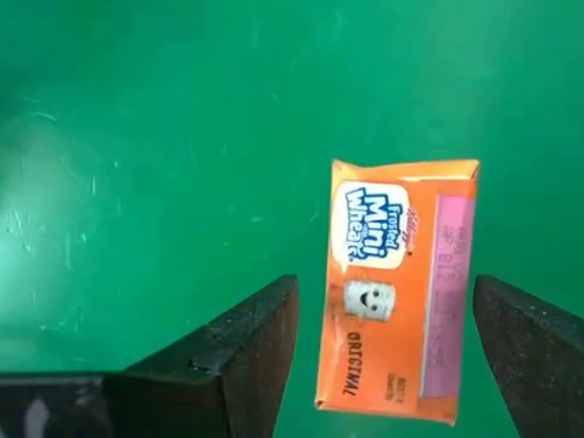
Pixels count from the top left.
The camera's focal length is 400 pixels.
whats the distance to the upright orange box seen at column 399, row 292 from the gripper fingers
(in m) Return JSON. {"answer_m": 0.004}
